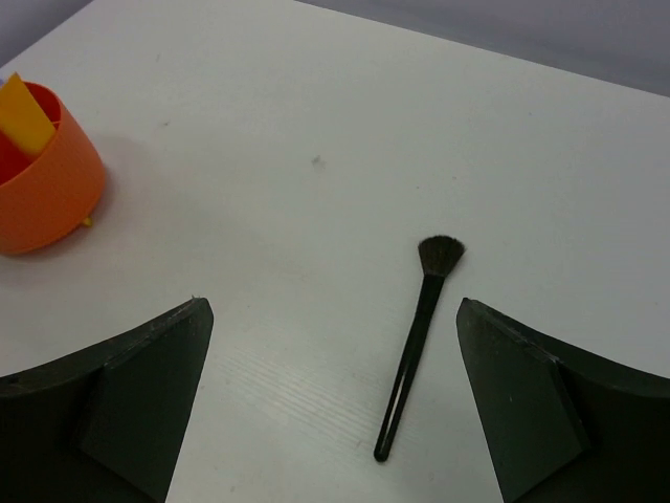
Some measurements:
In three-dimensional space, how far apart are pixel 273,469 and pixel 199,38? 541 mm
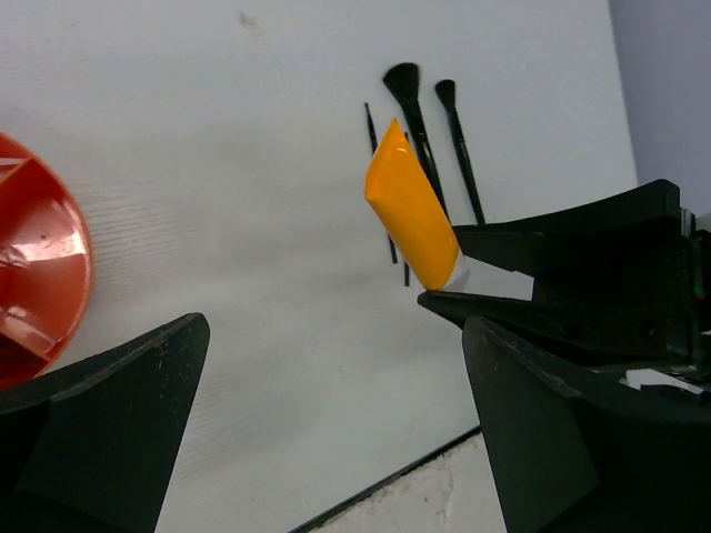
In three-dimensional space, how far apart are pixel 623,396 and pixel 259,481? 340 mm
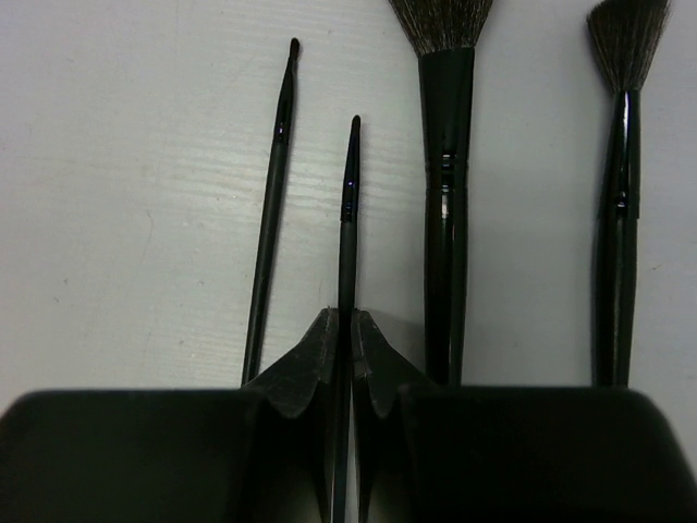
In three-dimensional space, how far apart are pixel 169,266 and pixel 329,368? 86 mm
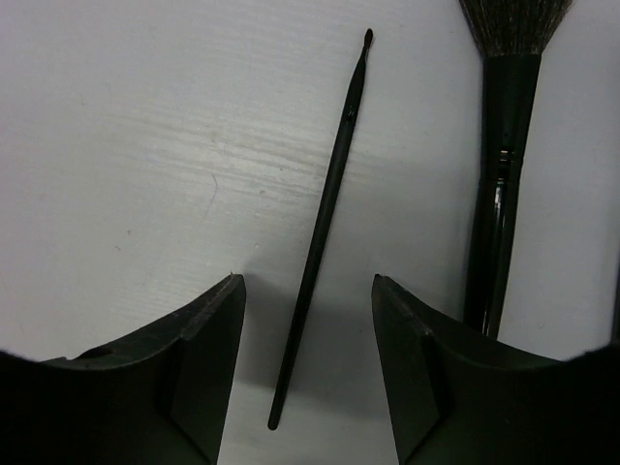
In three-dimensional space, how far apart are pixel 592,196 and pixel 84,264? 203 mm
